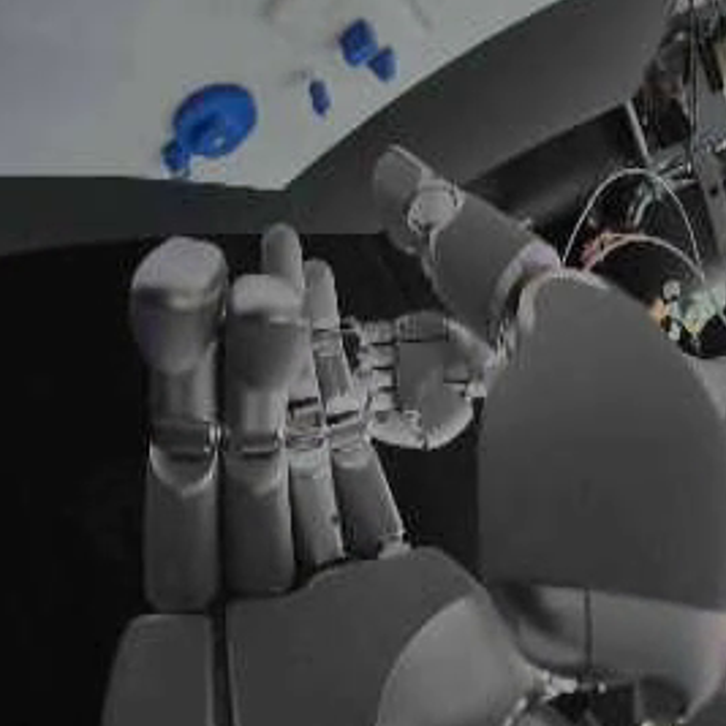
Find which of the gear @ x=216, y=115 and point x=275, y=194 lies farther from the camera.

Point x=275, y=194 lies farther out.

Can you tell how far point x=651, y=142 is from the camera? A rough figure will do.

Looks like 47 inches.

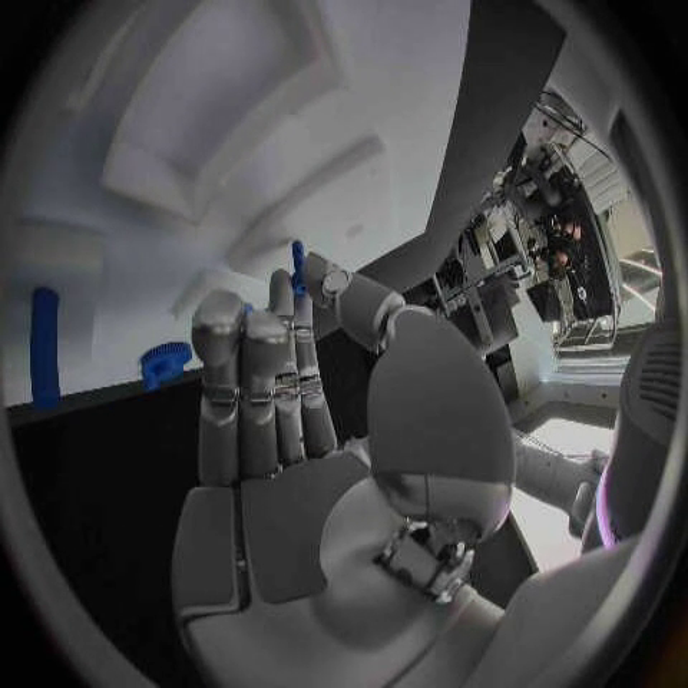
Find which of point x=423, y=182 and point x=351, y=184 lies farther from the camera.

Point x=423, y=182 lies farther out.

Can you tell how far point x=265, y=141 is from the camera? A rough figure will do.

Looks like 2 inches.

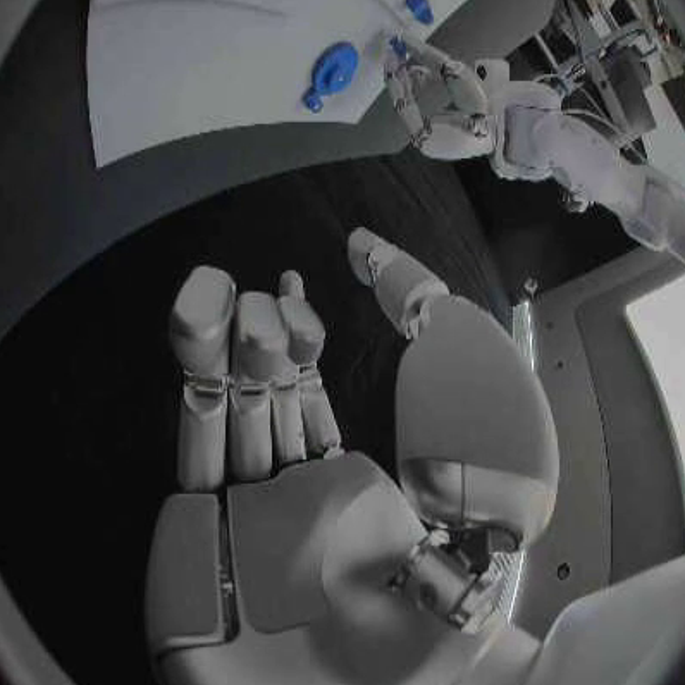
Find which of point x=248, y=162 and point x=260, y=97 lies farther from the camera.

Point x=248, y=162 lies farther out.

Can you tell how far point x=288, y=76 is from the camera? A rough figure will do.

Looks like 7 inches.

